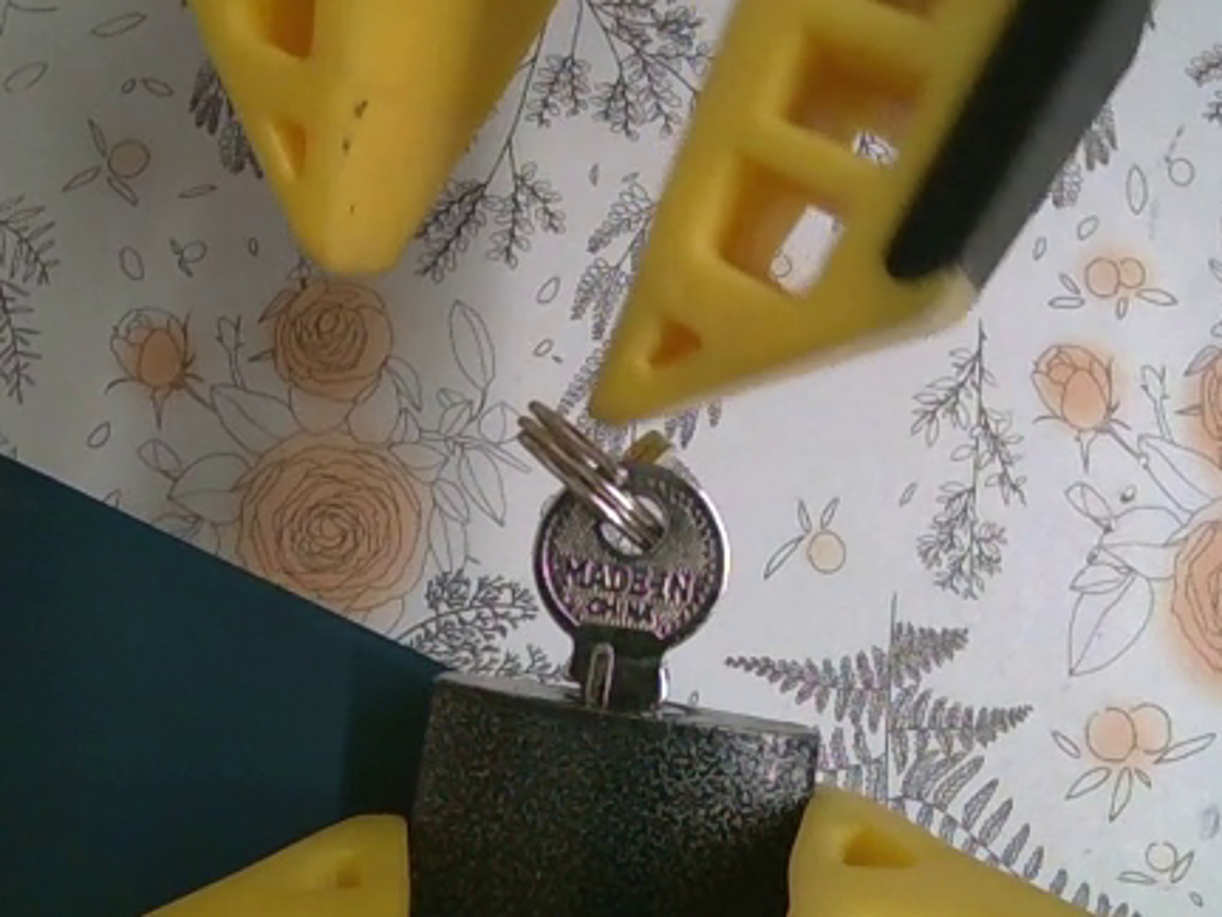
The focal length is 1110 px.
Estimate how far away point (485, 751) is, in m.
0.09
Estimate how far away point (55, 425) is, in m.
0.24
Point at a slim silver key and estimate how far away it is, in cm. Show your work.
Location: (632, 604)
Opposite edges: (551, 616), (724, 553)
Apparent span = √((724 - 551)² + (616 - 553)²) = 184 px
Physical span ≈ 1.5 cm
Depth = focal length · physical span / apparent span = 1110 · 1.5 / 184 = 9.0 cm
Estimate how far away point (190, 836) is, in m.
0.10
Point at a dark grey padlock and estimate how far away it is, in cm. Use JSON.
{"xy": [601, 853], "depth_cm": 8.4}
